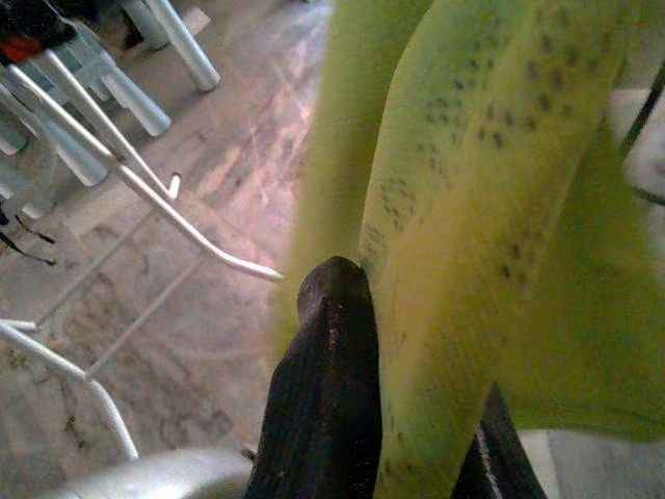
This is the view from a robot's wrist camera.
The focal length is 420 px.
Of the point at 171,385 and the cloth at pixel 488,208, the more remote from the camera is the point at 171,385.
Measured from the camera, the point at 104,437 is 85.9 centimetres away.
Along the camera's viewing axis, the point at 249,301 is 92.4 centimetres out.
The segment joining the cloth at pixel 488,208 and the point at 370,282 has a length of 2.4 centimetres.
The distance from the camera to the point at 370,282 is 7.3 centimetres.
